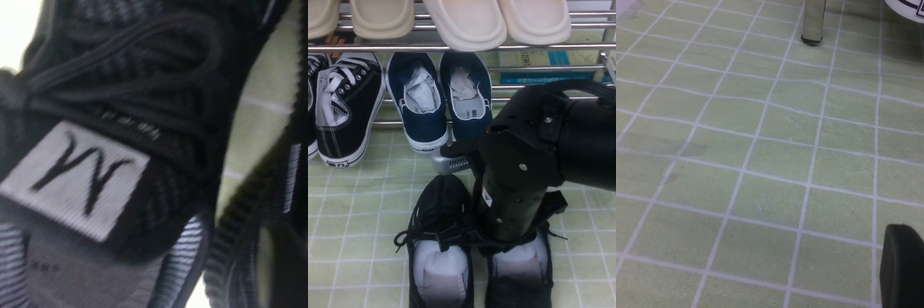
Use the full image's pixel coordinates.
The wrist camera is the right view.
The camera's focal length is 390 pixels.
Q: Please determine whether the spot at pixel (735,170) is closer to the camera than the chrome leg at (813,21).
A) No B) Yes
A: B)
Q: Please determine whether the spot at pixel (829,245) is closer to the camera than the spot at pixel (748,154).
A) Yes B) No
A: A)
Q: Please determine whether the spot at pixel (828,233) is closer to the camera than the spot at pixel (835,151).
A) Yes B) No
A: A)
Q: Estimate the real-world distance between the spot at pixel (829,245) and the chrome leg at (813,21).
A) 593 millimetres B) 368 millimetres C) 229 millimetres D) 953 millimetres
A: C)
